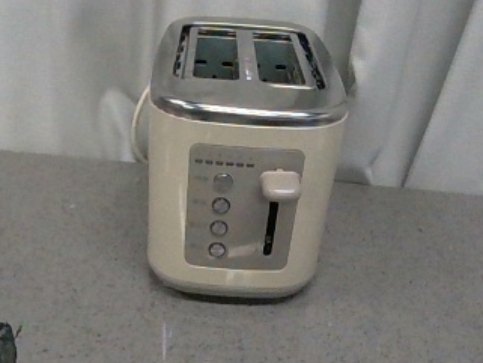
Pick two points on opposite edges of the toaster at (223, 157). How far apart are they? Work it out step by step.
Actual span ≈ 14.1 cm
Edges: (150, 154), (336, 162)
Apparent span = √((336 - 150)² + (162 - 154)²) = 186 px
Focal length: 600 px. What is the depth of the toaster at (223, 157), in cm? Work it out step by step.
Distance = focal length × actual span / apparent span = 600 × 14.1 / 186 = 45.5 cm
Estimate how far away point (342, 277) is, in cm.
56.9
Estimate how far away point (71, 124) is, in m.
0.730
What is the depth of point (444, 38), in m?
0.631
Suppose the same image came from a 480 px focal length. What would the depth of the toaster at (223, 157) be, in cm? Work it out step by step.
Distance = focal length × actual span / apparent span = 480 × 14.1 / 186 = 36.4 cm
